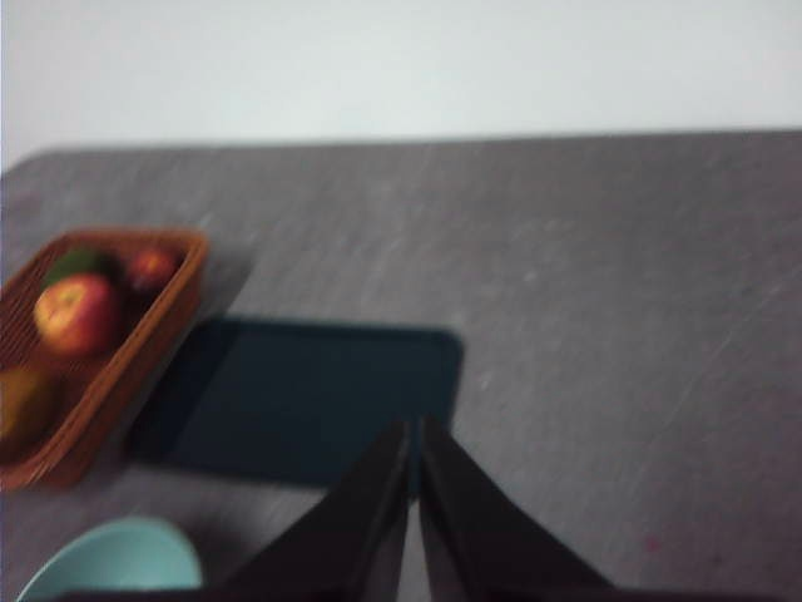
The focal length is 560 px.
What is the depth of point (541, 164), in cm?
69.1
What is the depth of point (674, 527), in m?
0.368
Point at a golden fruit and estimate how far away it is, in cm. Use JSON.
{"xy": [21, 399], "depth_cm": 46.3}
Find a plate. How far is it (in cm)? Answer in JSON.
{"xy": [308, 395], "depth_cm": 48.2}
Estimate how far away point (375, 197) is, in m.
0.693
